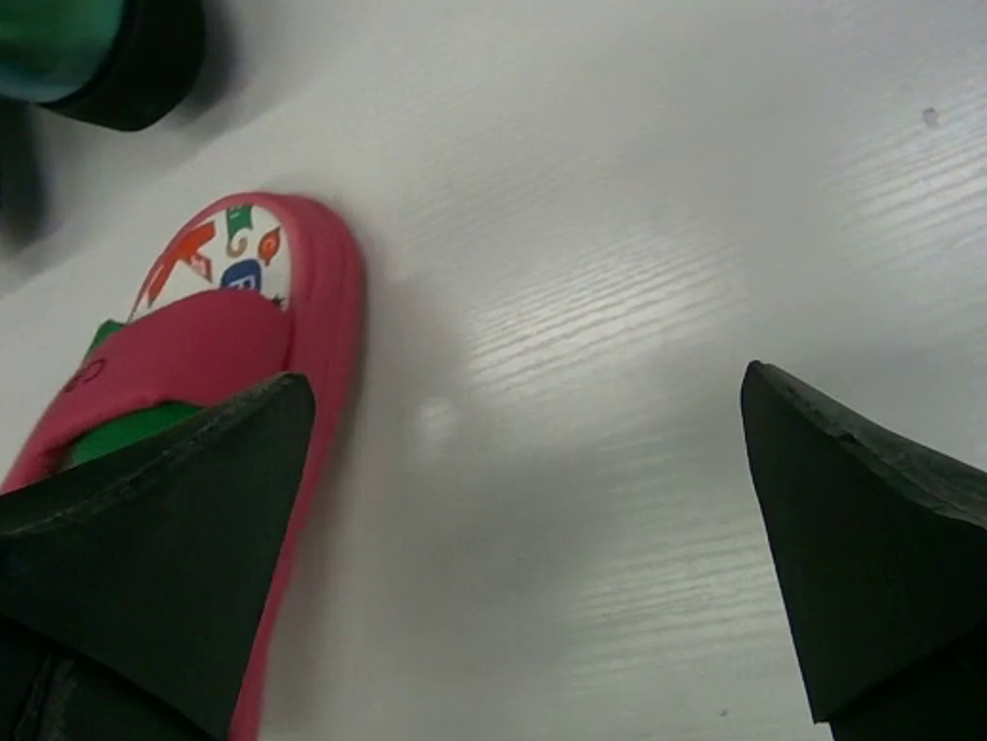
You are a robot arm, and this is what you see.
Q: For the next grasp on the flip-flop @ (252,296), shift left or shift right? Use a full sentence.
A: With the gripper as reference, the flip-flop @ (252,296) sits to the left.
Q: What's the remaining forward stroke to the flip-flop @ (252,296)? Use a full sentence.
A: Projected onto the approach axis, the distance from the fingertips to the flip-flop @ (252,296) comes to 0.093 metres.
